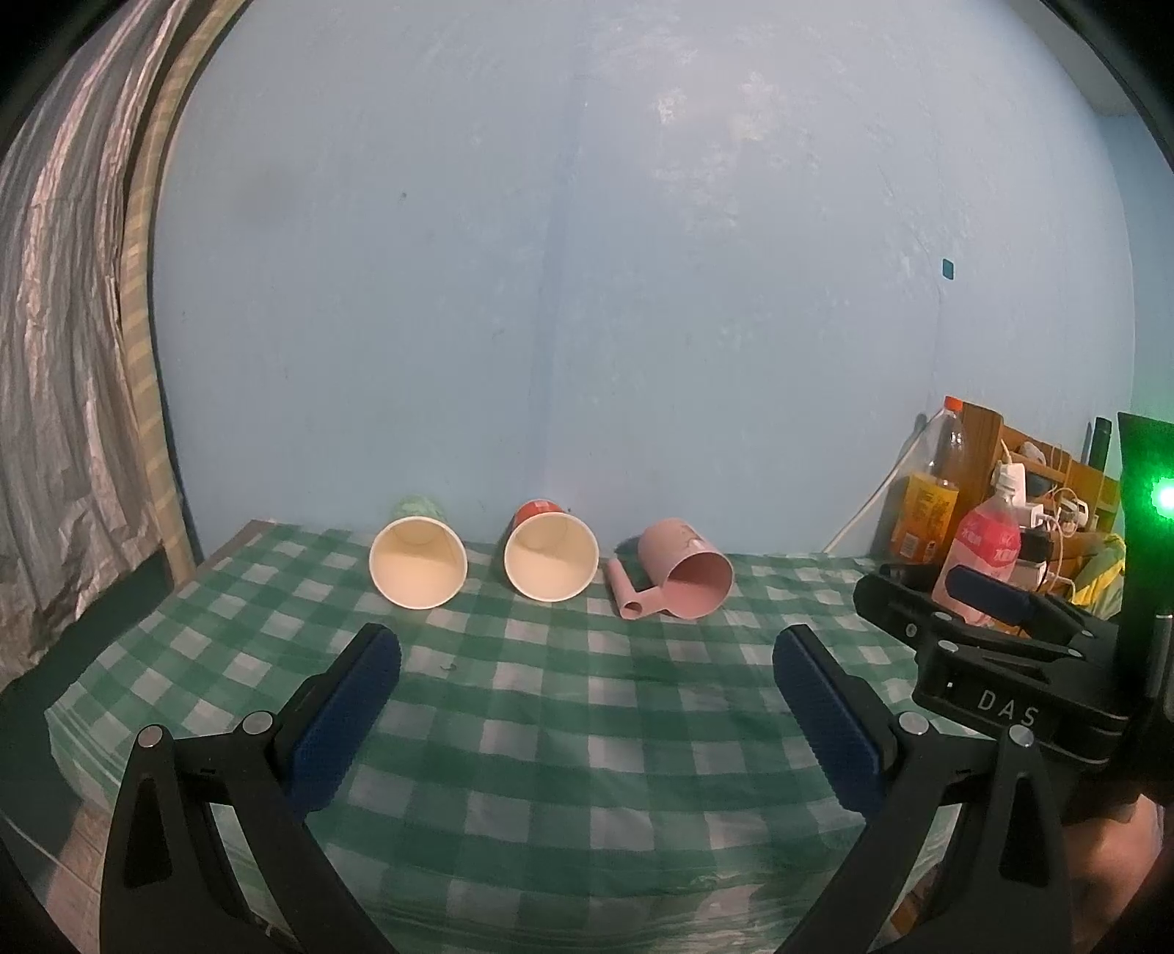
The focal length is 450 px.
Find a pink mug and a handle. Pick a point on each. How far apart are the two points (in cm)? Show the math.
Pink mug: at (690, 577), depth ≈ 44.9 cm
Handle: at (633, 604), depth ≈ 41.9 cm
Gap across the image ≈ 6.5 cm
Depth gap = 44.9 − 41.9 = 3.0 cm
Distance = √(gap across the image² + depth gap²) = √(6.5² + 3.0²) = 7.2 cm
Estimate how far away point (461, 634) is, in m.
0.353
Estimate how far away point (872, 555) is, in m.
0.596
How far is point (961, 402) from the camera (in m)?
0.461
